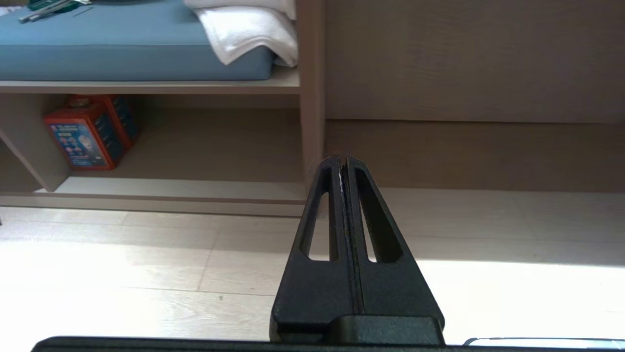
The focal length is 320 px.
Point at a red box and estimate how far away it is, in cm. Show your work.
Pixel: (83, 133)
Edges: (72, 107), (99, 169)
Apparent span = √((99 - 72)² + (169 - 107)²) = 68 px
True span ≈ 20.3 cm
Depth = focal length · true span / apparent span = 320 · 20.3 / 68 = 95.5 cm
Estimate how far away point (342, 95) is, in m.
1.221
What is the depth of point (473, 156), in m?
1.106
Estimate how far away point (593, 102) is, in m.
1.167
